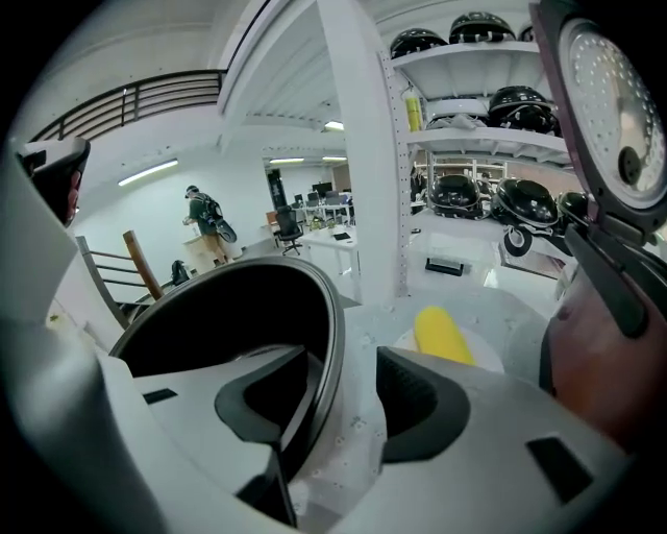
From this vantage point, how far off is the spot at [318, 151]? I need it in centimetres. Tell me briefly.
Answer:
From where the picture was taken, the spot at [318, 151] is about 475.6 cm away.
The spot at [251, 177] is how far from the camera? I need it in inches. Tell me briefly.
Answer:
In camera coordinates, the spot at [251, 177] has a depth of 131.4 in.
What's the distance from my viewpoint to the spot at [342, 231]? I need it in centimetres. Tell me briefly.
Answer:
The spot at [342, 231] is at a depth of 173.5 cm.
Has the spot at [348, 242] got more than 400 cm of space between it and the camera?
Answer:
no
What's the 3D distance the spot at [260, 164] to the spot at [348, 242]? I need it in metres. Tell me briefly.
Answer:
The distance separating the spot at [260, 164] and the spot at [348, 242] is roughly 3.803 m.
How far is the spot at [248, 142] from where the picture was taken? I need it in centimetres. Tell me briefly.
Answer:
From the lens, the spot at [248, 142] is about 293.9 cm away.
